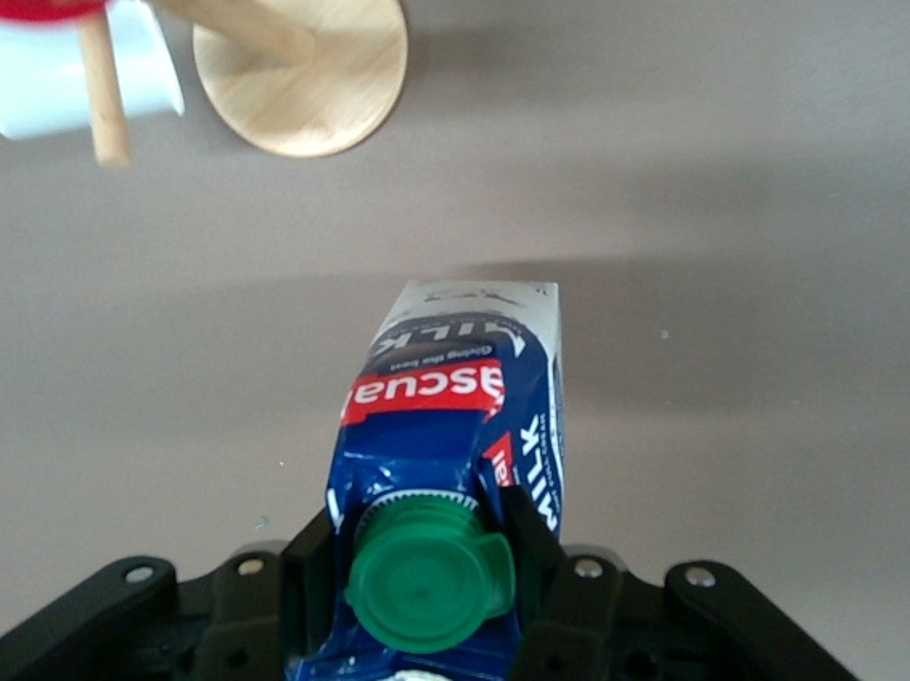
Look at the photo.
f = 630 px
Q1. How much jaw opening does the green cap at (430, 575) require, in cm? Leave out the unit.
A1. 3.1

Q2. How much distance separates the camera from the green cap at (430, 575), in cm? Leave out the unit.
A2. 12.6

